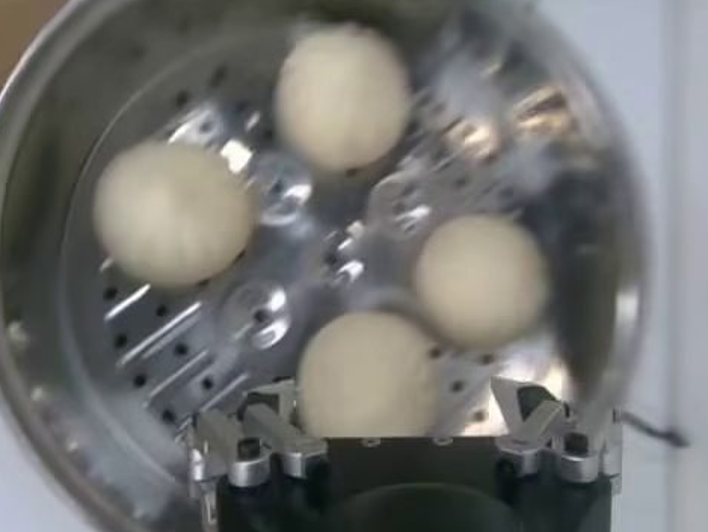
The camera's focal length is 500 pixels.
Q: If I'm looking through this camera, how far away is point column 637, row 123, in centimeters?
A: about 50.5 centimeters
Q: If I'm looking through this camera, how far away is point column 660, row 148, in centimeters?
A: about 50.4 centimeters
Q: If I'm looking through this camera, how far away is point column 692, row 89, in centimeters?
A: about 50.5 centimeters
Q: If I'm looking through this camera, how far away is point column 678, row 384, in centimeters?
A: about 45.7 centimeters
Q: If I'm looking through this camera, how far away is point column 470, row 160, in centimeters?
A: about 29.7 centimeters
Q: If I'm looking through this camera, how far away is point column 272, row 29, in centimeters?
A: about 29.1 centimeters
